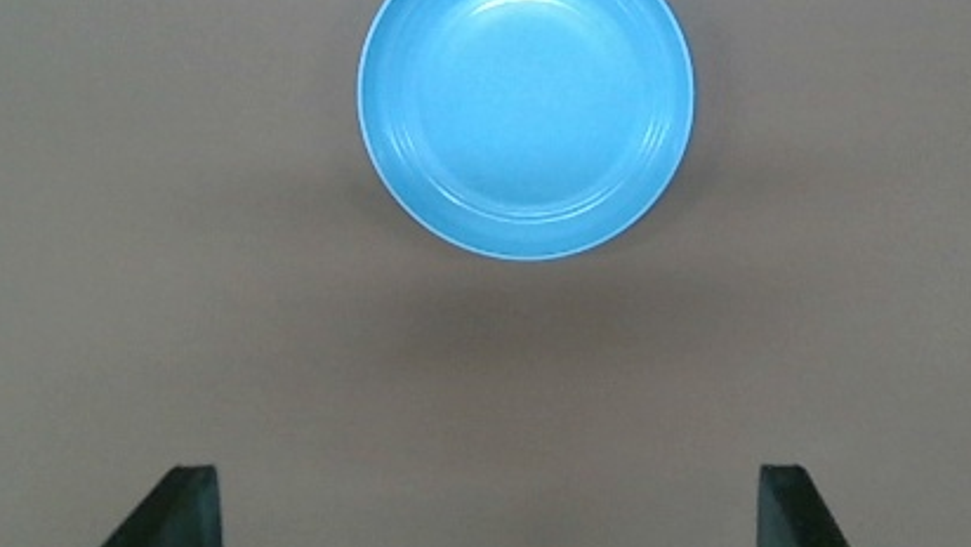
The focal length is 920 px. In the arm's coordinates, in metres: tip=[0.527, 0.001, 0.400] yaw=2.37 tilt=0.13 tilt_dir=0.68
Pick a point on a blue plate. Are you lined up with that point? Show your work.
Blue plate: at (524, 69)
Spot straight below the gripper: (541, 103)
Offset right in the image ≈ -0.010 m
Offset up in the image ≈ 0.021 m
Image right, in the arm's axes = (cos(yaw), sin(yaw)) = (cos(2.37), sin(2.37)) = (-0.717, 0.697)
Image up, in the arm's axes = (-sin(yaw), cos(yaw)) = (-0.697, -0.717)
Move = offset right · image right + offset up · image up = -0.010 · (-0.717, 0.697) + 0.021 · (-0.697, -0.717) = (-0.007, -0.022) m
Target = tip + move = (0.527, 0.001) + (-0.007, -0.022) = (0.520, -0.021) m
Distance to move = √((-0.007)² + (-0.022)²) = 0.023 m
Lined up (within 0.02 m)? 0.023 ≥ 0.02, so no
